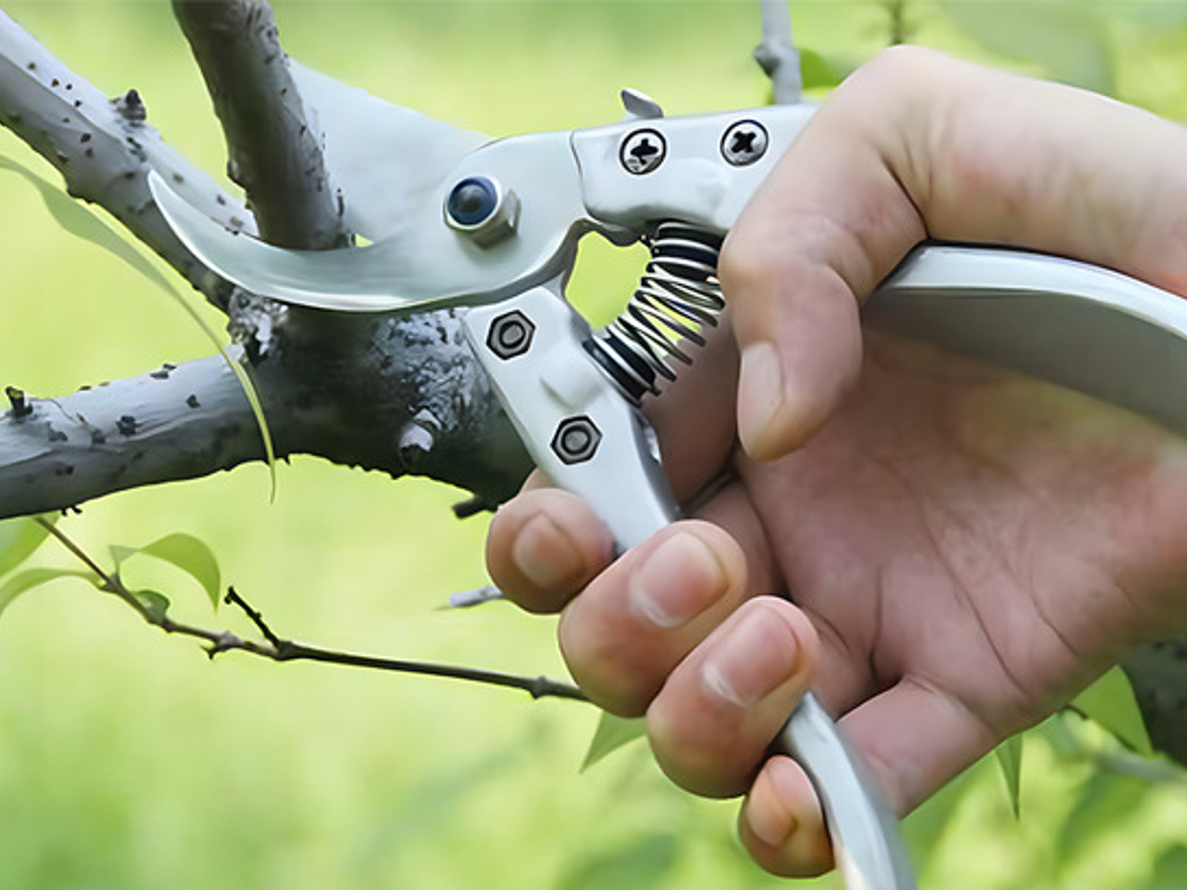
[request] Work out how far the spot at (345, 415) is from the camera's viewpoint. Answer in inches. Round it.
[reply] 16 inches
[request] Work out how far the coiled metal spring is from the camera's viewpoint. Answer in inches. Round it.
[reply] 14 inches
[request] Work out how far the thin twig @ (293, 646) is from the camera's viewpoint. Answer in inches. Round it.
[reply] 17 inches
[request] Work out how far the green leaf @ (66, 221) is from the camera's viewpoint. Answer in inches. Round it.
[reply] 12 inches
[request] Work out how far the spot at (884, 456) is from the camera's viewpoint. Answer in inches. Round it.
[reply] 16 inches
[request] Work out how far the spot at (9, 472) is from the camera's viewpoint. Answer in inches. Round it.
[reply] 15 inches
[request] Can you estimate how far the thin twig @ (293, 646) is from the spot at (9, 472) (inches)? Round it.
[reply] 3 inches
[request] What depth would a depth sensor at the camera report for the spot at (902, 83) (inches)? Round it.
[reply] 14 inches
